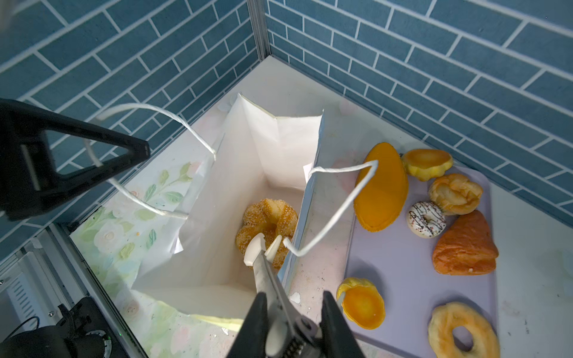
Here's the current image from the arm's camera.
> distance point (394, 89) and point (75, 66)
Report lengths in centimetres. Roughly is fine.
I'd say 65 centimetres.
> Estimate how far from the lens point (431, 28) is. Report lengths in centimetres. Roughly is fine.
The depth is 35 centimetres.
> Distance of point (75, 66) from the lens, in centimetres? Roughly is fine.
About 37 centimetres from the camera.
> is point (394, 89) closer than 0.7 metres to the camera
Yes.
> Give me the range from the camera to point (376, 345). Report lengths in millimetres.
Somewhere near 360 millimetres.
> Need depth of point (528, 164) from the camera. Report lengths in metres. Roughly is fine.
Estimated at 0.40 metres.
